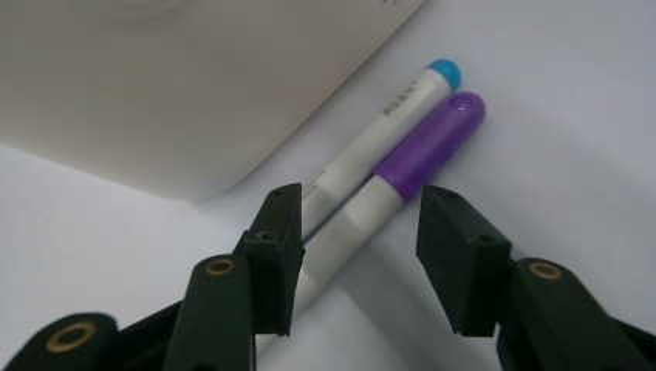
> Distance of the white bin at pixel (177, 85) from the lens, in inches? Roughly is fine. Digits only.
3
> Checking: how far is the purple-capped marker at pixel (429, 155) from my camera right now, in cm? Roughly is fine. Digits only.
12
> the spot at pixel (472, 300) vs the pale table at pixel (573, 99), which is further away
pale table at pixel (573, 99)
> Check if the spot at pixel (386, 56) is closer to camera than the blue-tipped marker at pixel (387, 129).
no
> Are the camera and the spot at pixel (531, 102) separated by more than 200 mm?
no
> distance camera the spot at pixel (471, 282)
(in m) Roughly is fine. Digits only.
0.07
